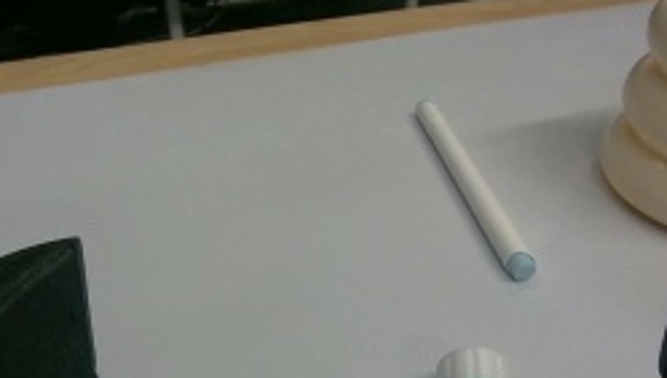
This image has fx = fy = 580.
Estimate how far from the lens the white cap located at (x=472, y=368) is.
A: 73.5 centimeters
B: 18.3 centimeters
C: 46.2 centimeters
D: 29.1 centimeters
B
please estimate depth for point (x=577, y=159)
A: 33.1 centimeters
B: 47.7 centimeters
A
If I drew a straight line from point (x=534, y=290) to the white cap located at (x=472, y=368), how long would it be?
A: 3.7 centimeters
B: 1.8 centimeters
C: 7.7 centimeters
C
